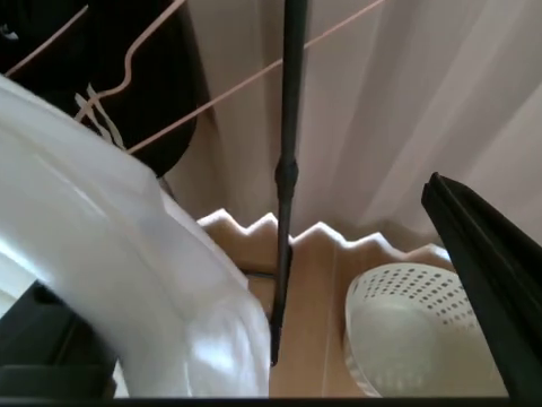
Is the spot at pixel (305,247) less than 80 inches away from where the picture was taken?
yep

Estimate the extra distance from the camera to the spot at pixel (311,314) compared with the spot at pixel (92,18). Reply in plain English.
That's about 31.5 inches.

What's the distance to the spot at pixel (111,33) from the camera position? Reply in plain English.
The spot at pixel (111,33) sits about 18.2 inches away.

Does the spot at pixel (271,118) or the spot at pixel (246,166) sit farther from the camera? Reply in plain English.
The spot at pixel (246,166) is farther.

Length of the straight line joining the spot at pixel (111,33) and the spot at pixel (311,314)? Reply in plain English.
It's about 40.9 inches.

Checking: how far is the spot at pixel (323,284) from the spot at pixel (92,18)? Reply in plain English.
~42.2 inches

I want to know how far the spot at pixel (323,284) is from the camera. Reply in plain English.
It's about 50.8 inches away.

